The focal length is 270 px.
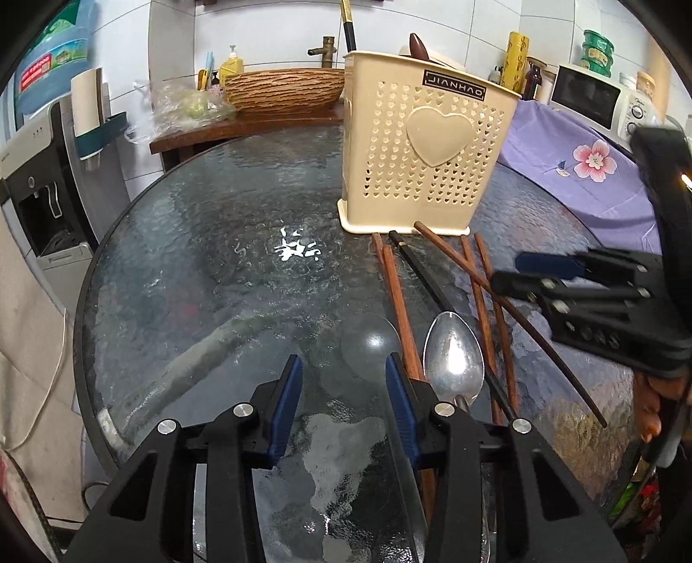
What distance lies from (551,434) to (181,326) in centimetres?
26.1

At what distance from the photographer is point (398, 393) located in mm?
88

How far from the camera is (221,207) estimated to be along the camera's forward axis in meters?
0.26

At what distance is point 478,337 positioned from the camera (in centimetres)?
16.6

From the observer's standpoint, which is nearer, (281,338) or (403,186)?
(281,338)

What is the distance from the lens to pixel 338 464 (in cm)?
11.0

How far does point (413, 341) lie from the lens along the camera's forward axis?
0.493ft

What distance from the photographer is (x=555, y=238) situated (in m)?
0.29

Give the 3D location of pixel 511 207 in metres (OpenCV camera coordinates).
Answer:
(0.249, -0.126, 0.327)

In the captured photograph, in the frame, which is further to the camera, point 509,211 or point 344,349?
point 509,211

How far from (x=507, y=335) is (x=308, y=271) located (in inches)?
6.11

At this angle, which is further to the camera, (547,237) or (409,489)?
(547,237)

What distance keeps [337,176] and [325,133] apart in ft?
0.82

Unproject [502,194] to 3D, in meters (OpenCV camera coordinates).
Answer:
(0.254, -0.156, 0.355)

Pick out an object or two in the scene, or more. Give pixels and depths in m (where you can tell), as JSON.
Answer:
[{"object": "spoon", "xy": [453, 360], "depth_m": 0.135}, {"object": "glass counter", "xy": [207, 277]}]

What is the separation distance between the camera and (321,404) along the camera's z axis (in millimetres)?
131

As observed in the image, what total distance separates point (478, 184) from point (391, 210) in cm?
8.7

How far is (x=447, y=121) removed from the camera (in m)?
0.16
